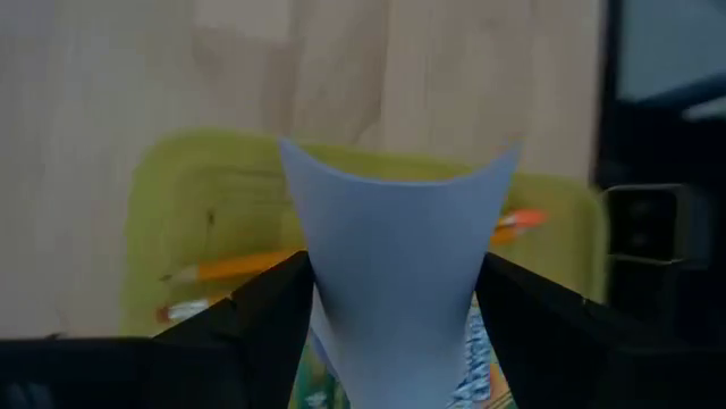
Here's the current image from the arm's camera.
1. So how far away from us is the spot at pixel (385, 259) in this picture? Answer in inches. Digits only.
3.1
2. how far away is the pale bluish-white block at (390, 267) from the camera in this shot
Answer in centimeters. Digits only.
7.9
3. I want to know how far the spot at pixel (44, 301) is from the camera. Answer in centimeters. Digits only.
14.1
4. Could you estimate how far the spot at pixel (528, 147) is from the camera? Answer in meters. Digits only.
0.220
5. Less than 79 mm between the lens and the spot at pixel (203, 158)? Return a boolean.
false
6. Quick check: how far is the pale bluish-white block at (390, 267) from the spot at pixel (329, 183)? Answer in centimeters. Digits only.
2.2
